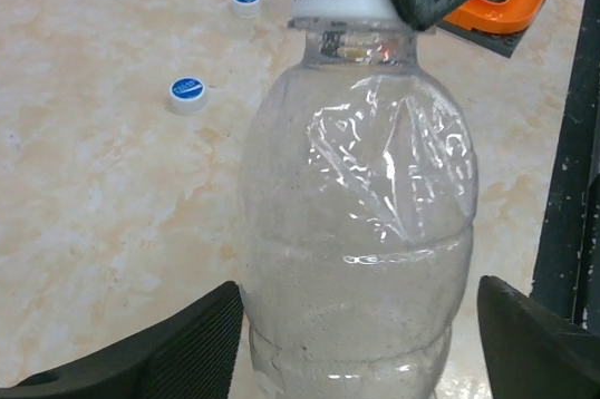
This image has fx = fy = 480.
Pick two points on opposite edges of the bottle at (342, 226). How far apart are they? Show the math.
Real size: about 5.1 cm
Edge pixels: (243, 226), (472, 226)
Apparent size = 472 - 243 = 229 px
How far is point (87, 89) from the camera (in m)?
0.406
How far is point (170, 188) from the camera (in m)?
0.360
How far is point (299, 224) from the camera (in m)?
0.100
